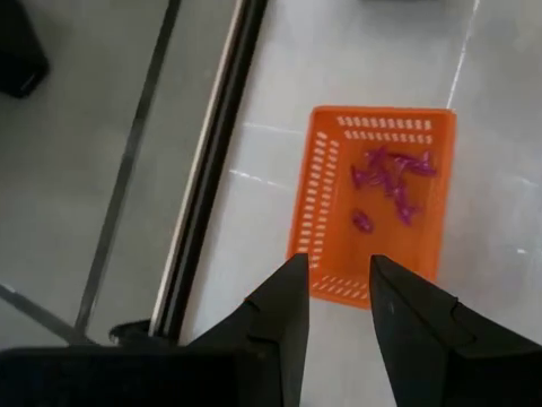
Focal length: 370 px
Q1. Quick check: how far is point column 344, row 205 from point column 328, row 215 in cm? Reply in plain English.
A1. The segment joining point column 344, row 205 and point column 328, row 215 has a length of 1.8 cm.

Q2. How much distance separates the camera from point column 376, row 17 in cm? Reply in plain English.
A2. In this image, the depth of point column 376, row 17 is roughly 34.5 cm.

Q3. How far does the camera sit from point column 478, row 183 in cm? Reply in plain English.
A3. Measured from the camera, point column 478, row 183 is 28.6 cm away.

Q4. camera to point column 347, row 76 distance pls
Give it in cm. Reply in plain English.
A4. From where the picture was taken, point column 347, row 76 is about 35.2 cm away.

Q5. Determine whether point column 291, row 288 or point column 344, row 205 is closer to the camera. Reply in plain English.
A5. Between point column 291, row 288 and point column 344, row 205, the one more in the foreground is point column 291, row 288.

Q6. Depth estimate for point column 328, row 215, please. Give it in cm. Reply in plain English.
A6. The distance between the lens and point column 328, row 215 is 33.4 cm.

